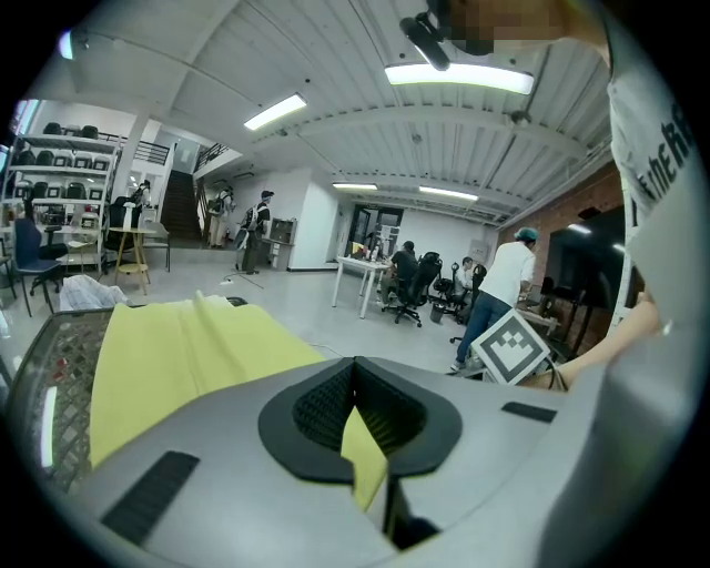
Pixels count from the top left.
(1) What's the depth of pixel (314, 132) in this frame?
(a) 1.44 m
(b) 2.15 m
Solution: b
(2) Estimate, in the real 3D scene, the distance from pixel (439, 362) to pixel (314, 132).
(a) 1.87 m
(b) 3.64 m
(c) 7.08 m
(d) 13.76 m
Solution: b
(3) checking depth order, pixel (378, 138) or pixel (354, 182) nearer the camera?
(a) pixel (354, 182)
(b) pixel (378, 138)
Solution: b
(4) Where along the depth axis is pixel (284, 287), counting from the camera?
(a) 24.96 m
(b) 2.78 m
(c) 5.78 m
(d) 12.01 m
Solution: b
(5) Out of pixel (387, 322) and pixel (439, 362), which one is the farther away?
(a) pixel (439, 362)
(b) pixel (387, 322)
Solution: b
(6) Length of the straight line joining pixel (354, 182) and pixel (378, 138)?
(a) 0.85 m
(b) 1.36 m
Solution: b
